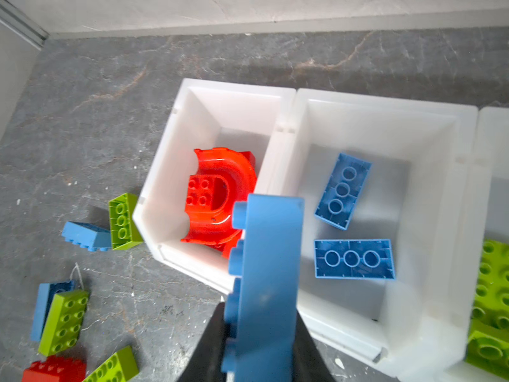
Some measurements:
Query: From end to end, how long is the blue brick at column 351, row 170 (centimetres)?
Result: 6.3 centimetres
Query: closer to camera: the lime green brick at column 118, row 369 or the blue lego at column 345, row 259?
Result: The blue lego
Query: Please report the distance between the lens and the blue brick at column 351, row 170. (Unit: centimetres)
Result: 20.2 centimetres
